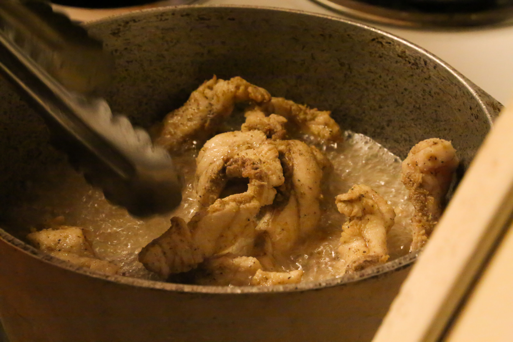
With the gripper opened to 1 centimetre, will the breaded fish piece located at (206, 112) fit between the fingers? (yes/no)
No

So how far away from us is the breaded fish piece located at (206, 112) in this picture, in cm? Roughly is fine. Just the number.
39

